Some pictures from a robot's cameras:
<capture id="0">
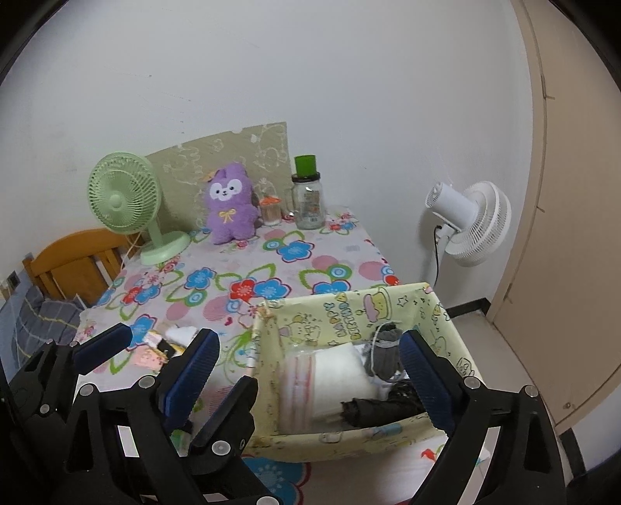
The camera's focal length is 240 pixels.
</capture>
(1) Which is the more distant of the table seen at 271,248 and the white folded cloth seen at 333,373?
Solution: It's the table.
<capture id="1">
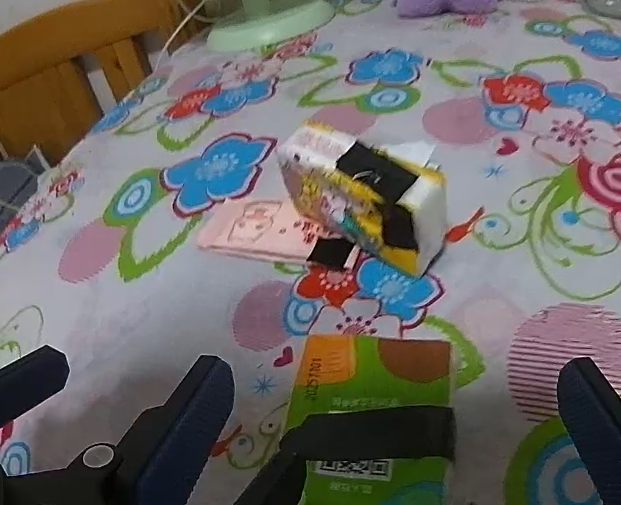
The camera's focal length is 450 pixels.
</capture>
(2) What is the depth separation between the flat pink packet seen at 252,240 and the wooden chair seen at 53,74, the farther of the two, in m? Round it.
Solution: Around 0.52m deeper.
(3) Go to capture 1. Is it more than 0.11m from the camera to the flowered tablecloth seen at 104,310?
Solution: Yes
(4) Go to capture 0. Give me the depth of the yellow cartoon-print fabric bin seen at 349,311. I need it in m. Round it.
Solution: Estimated at 0.26m.
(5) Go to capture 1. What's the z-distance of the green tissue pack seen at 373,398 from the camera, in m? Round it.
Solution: About 0.14m.
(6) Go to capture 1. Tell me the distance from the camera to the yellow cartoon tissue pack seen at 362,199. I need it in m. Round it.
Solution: 0.18m.
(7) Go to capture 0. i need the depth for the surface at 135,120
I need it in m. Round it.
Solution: Somewhere near 0.48m.
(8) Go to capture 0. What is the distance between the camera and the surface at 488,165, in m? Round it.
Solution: 0.68m, roughly.
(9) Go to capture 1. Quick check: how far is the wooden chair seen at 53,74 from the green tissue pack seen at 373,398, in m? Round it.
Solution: Somewhere around 0.91m.
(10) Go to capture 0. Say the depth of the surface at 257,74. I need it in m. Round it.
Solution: Its depth is about 0.49m.
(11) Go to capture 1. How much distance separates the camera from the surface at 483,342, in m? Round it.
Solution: Roughly 0.17m from the viewpoint.
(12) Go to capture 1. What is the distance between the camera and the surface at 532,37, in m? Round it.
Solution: Looks like 0.37m.
